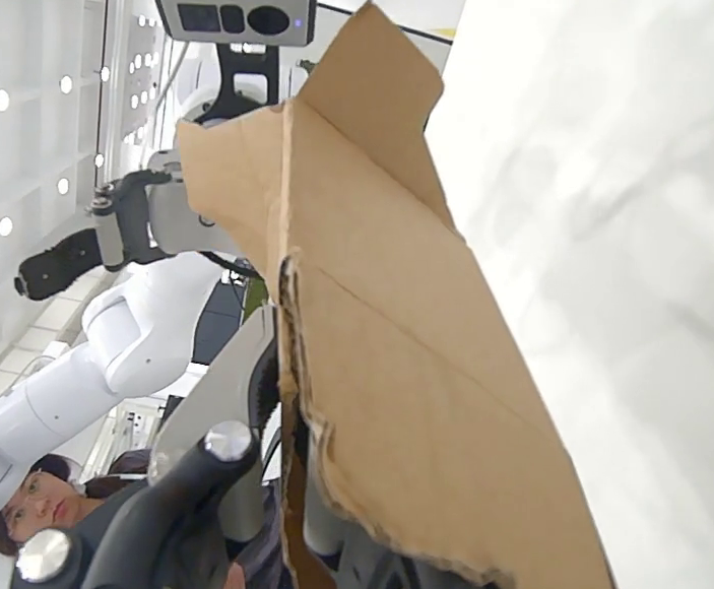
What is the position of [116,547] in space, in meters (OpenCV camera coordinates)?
(-0.033, 0.035, 0.061)

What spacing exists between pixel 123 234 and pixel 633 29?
13.43 inches

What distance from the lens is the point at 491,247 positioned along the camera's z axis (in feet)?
1.522

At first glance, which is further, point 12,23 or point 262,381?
point 12,23

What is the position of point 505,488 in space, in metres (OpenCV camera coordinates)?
(0.024, 0.032, 0.081)

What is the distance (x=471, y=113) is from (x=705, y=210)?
0.340 metres

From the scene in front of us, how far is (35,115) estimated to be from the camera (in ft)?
18.762

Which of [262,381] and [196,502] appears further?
[262,381]

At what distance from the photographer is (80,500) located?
93.9cm

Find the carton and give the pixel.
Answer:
(401, 356)

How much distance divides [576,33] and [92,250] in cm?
38.7

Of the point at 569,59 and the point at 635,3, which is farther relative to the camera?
the point at 569,59

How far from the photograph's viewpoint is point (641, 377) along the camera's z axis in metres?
0.276

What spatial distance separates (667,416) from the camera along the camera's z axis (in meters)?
0.254

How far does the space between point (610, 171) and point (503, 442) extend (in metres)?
0.294

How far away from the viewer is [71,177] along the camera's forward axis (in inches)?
260.50

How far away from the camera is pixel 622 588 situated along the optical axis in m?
0.258

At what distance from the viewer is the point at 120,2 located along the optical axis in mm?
6523
